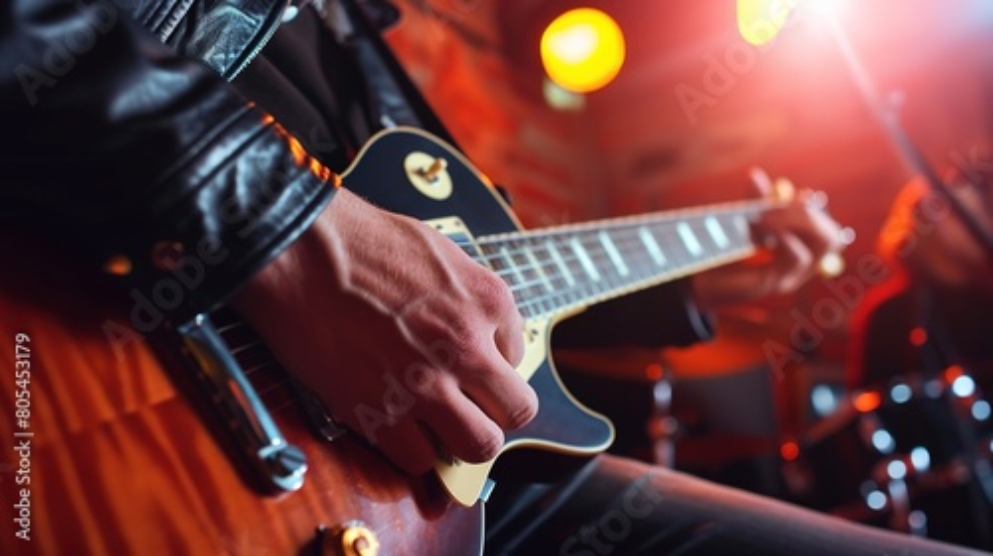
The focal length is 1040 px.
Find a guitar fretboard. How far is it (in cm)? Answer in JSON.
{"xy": [616, 255], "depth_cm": 89.6}
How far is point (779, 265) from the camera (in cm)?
121.2
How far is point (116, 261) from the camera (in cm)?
51.2
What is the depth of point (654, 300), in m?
0.986
